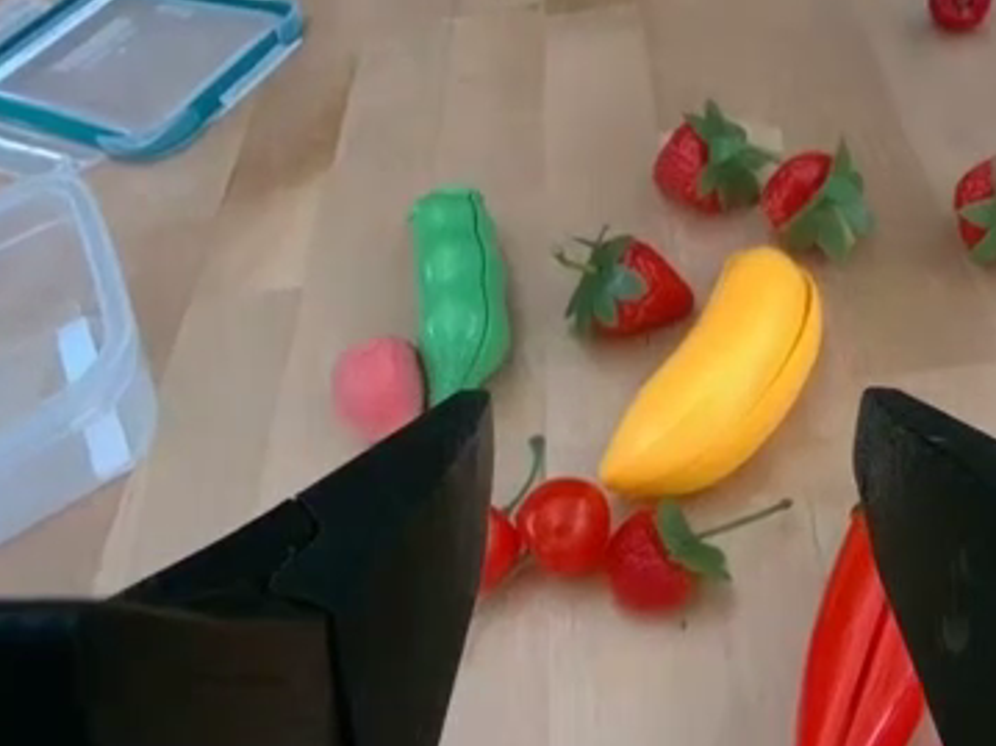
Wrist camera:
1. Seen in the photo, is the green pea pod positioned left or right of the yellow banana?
Left
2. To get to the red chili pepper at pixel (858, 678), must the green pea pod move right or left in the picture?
Right
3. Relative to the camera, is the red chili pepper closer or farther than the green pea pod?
Closer
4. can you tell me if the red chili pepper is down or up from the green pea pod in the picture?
Down
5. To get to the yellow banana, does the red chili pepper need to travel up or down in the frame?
Up
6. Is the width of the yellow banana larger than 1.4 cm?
Yes
